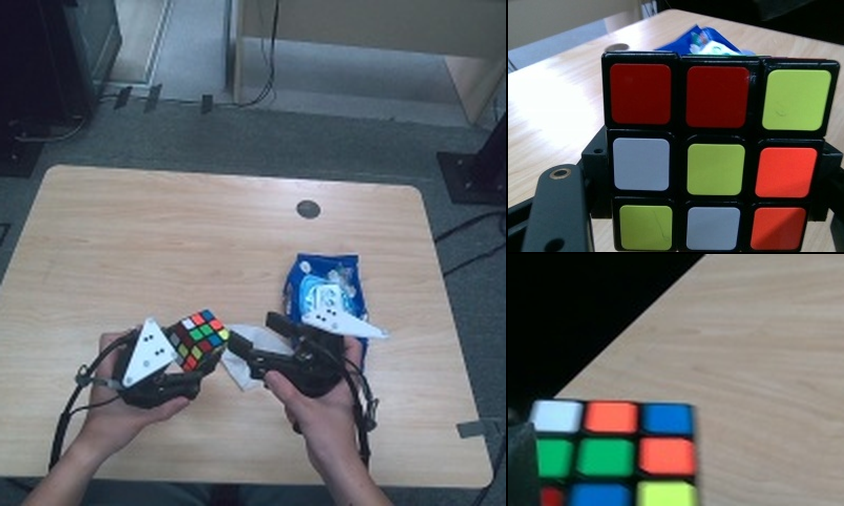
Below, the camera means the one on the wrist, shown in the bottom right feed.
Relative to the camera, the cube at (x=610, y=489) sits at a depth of 13.6 centimeters.
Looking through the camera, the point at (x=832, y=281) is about 47.5 centimeters away.
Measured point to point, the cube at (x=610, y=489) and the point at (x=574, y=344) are 113.5 centimeters apart.
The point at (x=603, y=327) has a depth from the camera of 129.6 centimeters.
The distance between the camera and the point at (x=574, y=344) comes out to 123.9 centimeters.
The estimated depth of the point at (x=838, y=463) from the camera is 30.0 centimeters.
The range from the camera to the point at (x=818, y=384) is 36.7 centimeters.
